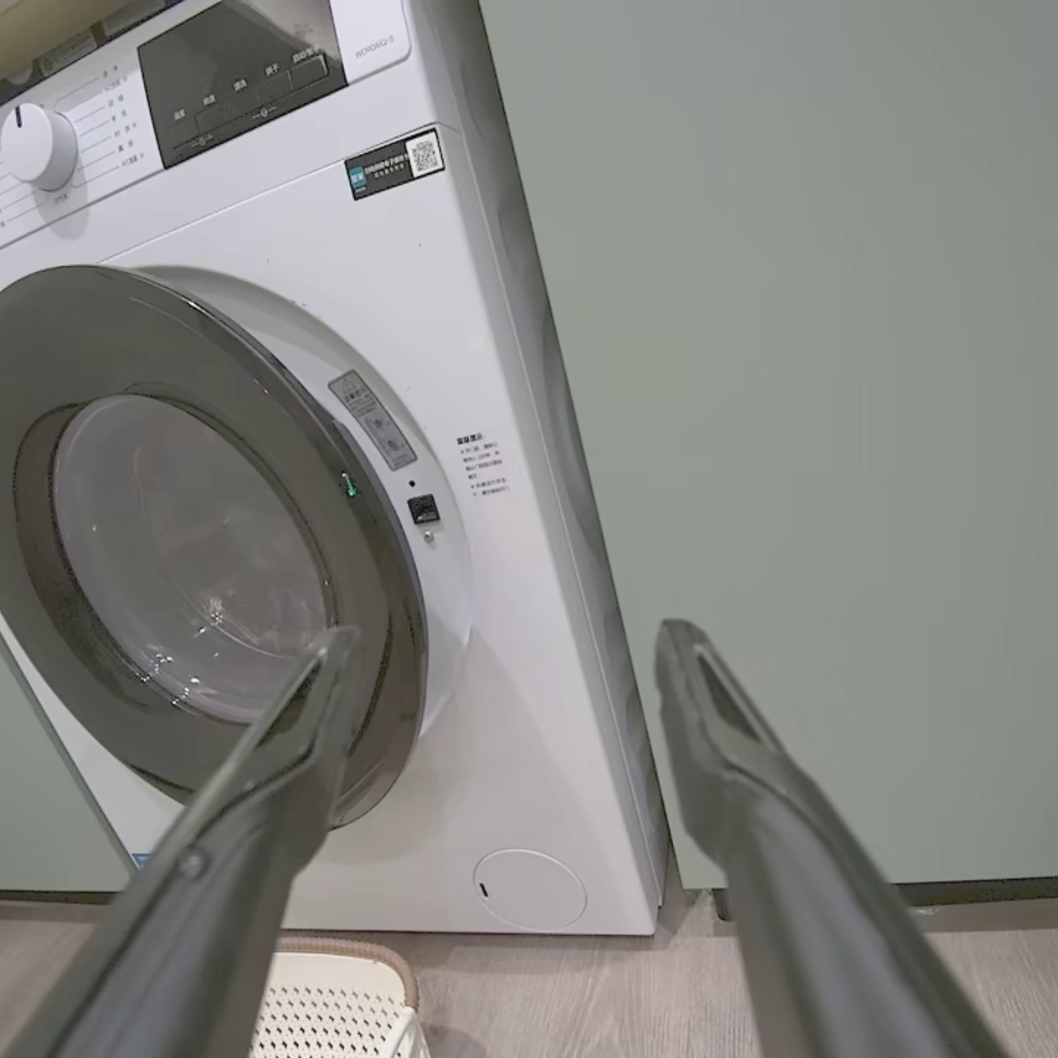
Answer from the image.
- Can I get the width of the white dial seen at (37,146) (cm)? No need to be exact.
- 6 cm.
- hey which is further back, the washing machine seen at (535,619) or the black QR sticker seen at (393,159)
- The washing machine.
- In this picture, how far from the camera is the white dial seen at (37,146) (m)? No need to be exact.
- 0.50 m.
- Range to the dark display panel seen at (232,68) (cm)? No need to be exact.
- 48 cm.
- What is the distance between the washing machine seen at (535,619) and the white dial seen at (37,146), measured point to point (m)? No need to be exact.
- 0.51 m.
